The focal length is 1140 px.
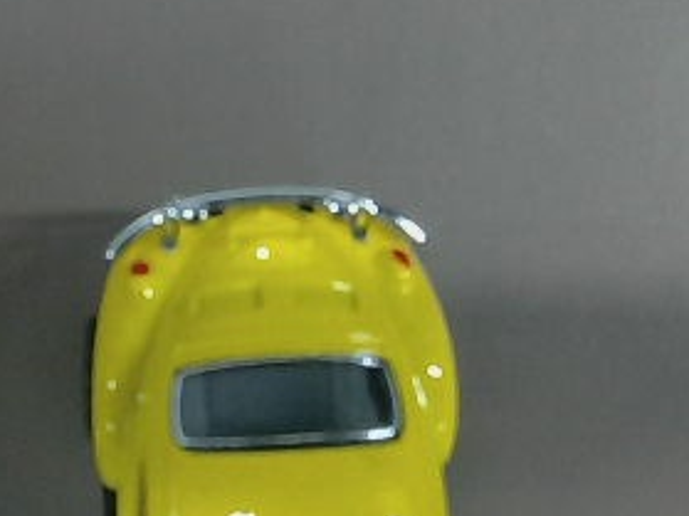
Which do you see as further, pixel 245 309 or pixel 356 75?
pixel 356 75

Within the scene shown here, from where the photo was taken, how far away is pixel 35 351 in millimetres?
169

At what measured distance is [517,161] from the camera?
7.09 inches

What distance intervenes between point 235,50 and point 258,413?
0.060 m

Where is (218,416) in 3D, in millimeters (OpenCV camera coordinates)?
(-15, 18, 132)

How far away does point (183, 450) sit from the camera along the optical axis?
0.426ft

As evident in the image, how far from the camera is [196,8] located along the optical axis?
0.546ft

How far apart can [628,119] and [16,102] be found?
92mm

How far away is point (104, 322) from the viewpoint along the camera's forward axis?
138 mm

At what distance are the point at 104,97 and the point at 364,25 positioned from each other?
0.039m

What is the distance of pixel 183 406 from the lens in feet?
0.432

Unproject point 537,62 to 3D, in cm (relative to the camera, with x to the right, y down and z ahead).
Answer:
(2.8, -2.9, 17.8)

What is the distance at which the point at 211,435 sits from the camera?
13.2 cm

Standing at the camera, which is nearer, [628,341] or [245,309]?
[245,309]

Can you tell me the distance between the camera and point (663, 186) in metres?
0.186

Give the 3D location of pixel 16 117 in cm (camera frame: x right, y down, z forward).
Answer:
(-4.8, -2.1, 16.3)

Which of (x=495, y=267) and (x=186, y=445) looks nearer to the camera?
(x=186, y=445)

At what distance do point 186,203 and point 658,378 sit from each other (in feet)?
0.274

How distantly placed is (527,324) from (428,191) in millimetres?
27

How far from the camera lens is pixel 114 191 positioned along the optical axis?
168 mm
